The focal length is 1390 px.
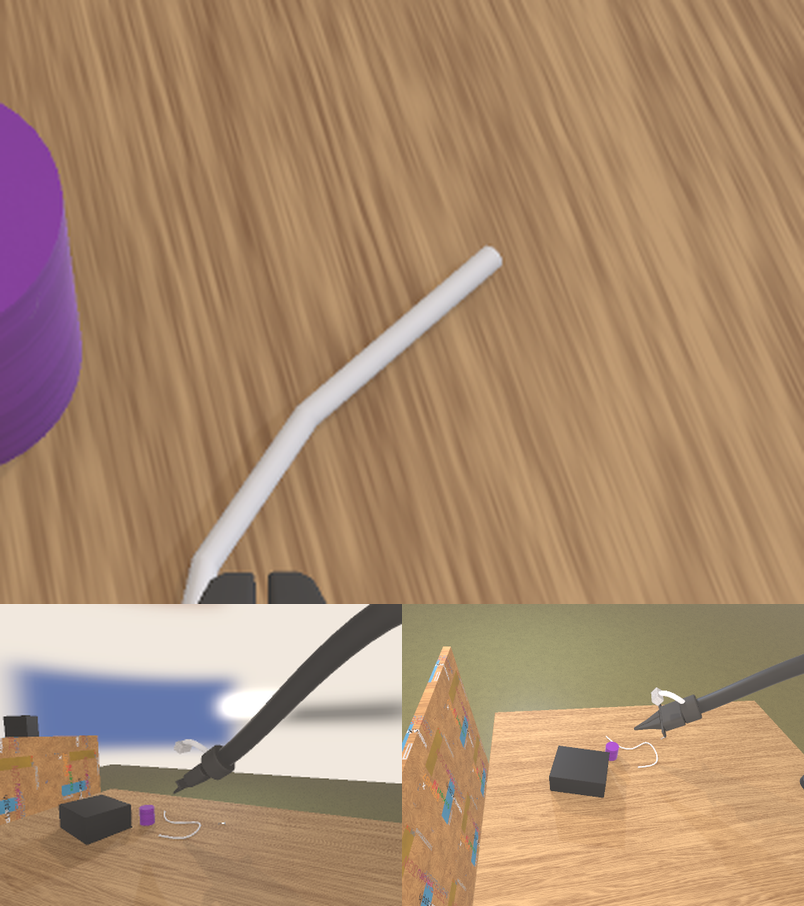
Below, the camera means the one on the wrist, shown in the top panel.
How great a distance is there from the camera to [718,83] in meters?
0.260

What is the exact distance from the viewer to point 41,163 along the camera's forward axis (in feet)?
0.592

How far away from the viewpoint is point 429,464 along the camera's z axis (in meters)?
0.216

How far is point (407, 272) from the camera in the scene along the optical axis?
23.2 centimetres

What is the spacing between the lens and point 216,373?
0.716ft
